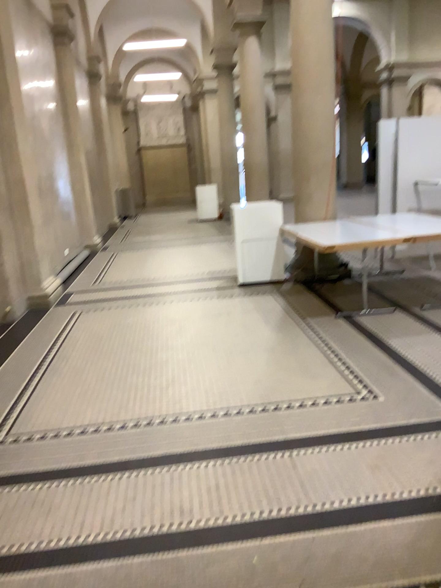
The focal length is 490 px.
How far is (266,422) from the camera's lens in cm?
299

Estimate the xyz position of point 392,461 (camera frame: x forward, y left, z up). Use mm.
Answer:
(2521, -893, -897)

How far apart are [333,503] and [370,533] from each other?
22 centimetres

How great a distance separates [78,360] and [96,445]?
1.50m

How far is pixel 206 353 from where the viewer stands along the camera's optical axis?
13.8 ft

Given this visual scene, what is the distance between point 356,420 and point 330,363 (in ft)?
3.05

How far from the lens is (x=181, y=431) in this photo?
2961mm

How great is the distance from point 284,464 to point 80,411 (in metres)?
1.49

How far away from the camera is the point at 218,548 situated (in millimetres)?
2010

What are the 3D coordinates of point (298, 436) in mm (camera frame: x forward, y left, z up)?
(2799, -452, -852)

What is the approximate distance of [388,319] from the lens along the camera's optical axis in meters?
4.73

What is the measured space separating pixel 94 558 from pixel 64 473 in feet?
2.30

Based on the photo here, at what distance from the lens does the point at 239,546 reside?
2.01 meters

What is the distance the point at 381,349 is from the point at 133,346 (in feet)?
7.13

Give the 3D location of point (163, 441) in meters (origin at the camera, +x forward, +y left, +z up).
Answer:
(2.87, 0.33, -0.90)

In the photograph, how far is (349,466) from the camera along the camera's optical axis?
2506mm

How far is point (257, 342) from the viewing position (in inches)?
174

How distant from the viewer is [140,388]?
3611 millimetres
